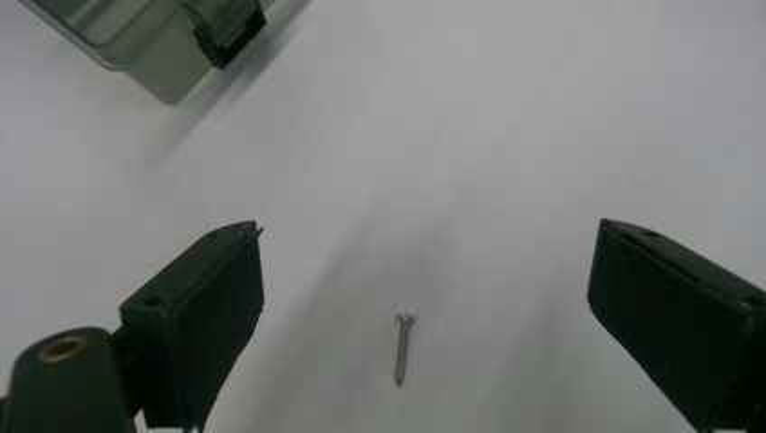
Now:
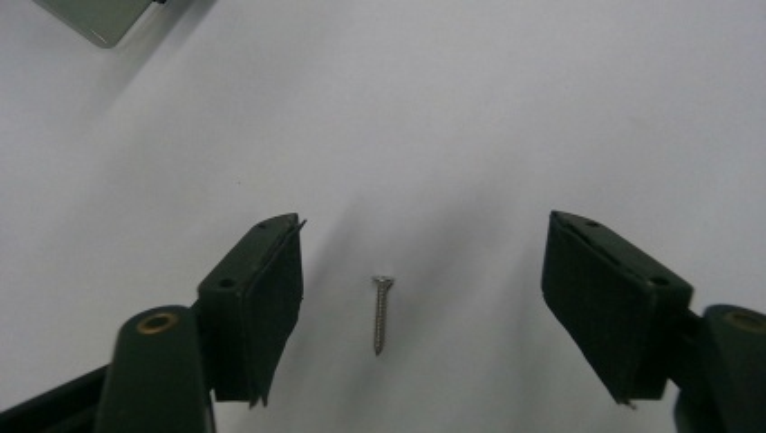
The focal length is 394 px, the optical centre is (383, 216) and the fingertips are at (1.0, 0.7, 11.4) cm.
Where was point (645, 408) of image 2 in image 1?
out of view
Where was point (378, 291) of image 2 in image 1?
[401, 328]
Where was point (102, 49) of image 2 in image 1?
[167, 106]
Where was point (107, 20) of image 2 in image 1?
[174, 81]
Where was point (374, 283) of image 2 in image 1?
[398, 321]
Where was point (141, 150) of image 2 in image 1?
[194, 194]
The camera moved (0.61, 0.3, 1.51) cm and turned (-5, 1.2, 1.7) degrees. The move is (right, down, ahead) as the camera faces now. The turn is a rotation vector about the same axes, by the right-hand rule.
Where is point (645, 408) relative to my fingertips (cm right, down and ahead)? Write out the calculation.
Match in image 1: out of view, so can't triangulate
Depth by eye ~ 10.7 cm
Right of the camera = (x - centre x) * depth / focal length = (645 - 383) * 10.7 / 394 = 7.1 cm
Down from the camera = (y - centre y) * depth / focal length = (408 - 216) * 10.7 / 394 = 5.2 cm
Offset = (right, down, depth) - fingertips = (7.1, 5.2, 10.7) - (1.0, 0.7, 11.4) = (6.1, 4.5, -0.7) cm
Would the fingertips close on that exact spot? no
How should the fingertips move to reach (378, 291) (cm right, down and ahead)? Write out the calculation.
Match in image 1: (401, 328)
Lens distortion: small
Corrected for the turn = (401, 328) rotated by (5, -1.2, -1.7) degrees = (395, 291)
Parallax in x = 395 - 378 = 17 px
Pixels from centre = 395 - 383 = 12 px
Depth = (focal length * move right - pixels from centre * move ahead) / parallax = (394 * 0.61 - 12 * 1.51) / 17 = (240.34 - 18.12) / 17 = 222.22 / 17 = 13.1 cm
Right of the camera = (x - centre x) * depth / focal length = (378 - 383) * 13.1 / 394 = -0.2 cm
Down from the camera = (y - centre y) * depth / focal length = (291 - 216) * 13.1 / 394 = 2.5 cm
Offset = (right, down, depth) - fingertips = (-0.2, 2.5, 13.1) - (1.0, 0.7, 11.4) = (-1.2, 1.8, 1.7) cm
Would the fingertips close on that exact spot? no
